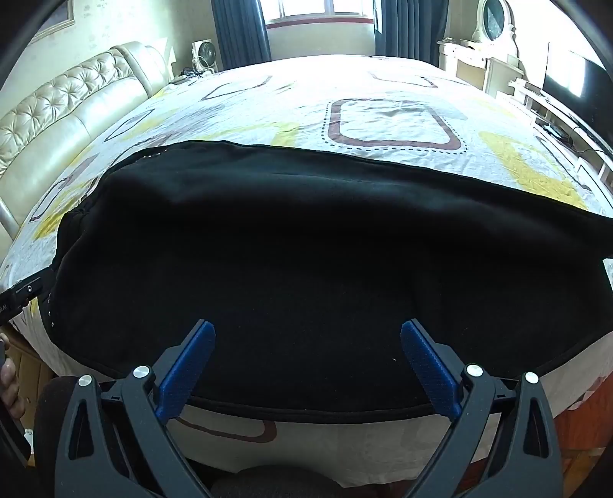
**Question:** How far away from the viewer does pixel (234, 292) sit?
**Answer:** approx. 165 mm

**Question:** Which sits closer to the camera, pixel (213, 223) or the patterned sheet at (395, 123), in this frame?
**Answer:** pixel (213, 223)

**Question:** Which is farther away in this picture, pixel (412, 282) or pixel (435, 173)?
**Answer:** pixel (435, 173)

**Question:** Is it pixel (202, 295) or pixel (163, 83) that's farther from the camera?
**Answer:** pixel (163, 83)

